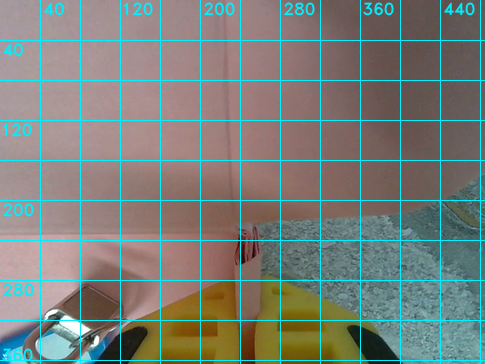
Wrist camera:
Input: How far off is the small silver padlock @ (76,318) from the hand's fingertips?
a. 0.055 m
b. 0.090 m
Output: a
